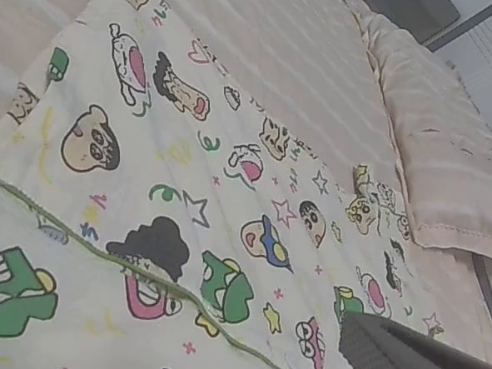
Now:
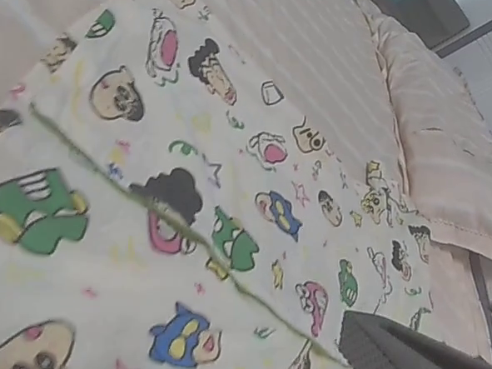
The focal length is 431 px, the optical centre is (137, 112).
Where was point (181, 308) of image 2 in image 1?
out of view
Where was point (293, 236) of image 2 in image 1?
[286, 268]
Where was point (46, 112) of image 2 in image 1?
[7, 178]
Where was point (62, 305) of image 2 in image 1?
out of view
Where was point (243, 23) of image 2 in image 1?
[228, 40]
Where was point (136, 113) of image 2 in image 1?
[112, 160]
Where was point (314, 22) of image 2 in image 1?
[303, 29]
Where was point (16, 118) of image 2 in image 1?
out of view
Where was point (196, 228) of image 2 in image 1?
[182, 283]
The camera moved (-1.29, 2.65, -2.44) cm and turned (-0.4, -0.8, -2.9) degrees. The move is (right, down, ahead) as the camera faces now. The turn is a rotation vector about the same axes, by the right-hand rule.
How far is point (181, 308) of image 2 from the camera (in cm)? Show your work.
Match in image 1: out of view, so can't triangulate
Depth by eye ≈ 23.4 cm
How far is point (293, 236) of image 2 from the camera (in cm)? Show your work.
Match in image 1: (286, 268)
Lens distortion: too large to triangulate
Depth by eye ≈ 34.6 cm
